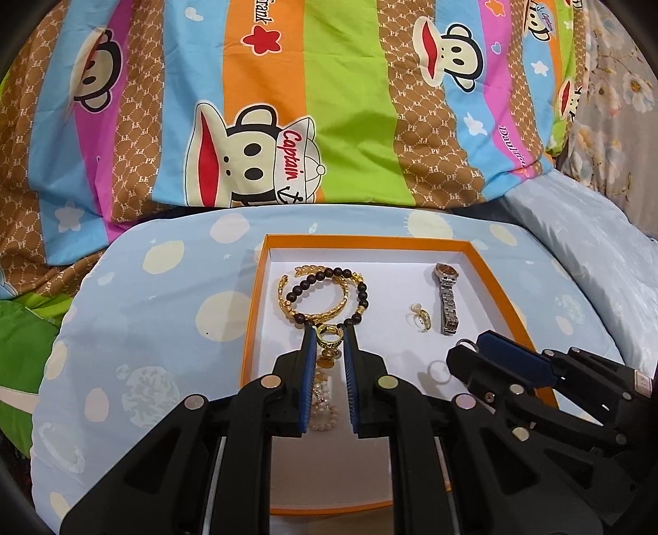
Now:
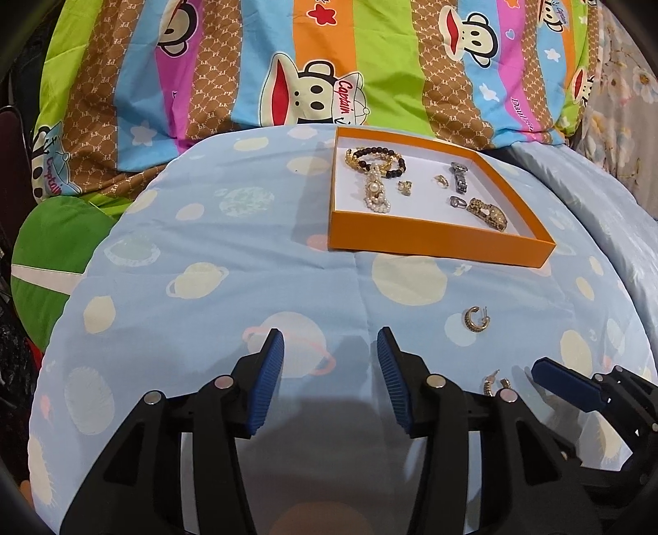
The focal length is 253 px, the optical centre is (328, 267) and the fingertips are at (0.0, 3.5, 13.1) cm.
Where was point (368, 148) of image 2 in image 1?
[312, 272]
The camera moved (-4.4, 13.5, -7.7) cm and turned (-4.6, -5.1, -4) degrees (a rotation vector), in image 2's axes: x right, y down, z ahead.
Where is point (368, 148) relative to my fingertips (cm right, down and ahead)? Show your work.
In image 1: (312, 272)
Lens distortion: too large to triangulate
Depth ≈ 28.1 cm
Right of the camera ≈ 4.9 cm
Down from the camera ≈ -14.5 cm
Offset = (right, down, depth) - fingertips = (4.9, -14.5, 28.1) - (0.0, 3.5, 13.1) = (4.9, -18.0, 15.0) cm
Between the fingers? no
